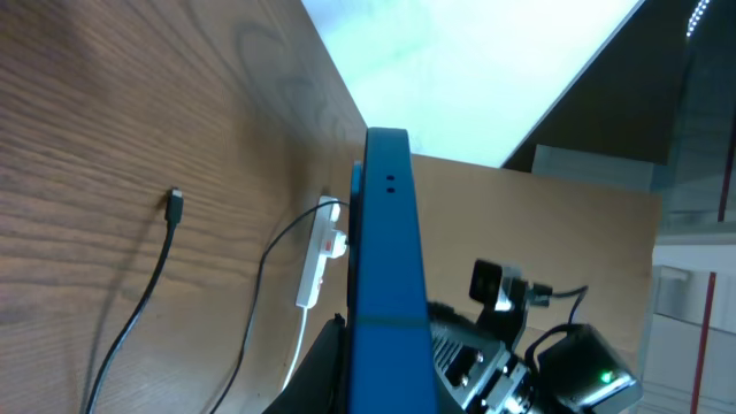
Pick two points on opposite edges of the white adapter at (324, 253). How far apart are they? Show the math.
Physical span ≈ 19.3 cm
Endpoints: (314, 303), (336, 203)
Apparent span = √((336 − 314)² + (303 − 203)²) = 102 px
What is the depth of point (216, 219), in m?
0.374
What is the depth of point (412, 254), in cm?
8.1
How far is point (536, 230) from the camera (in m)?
0.990
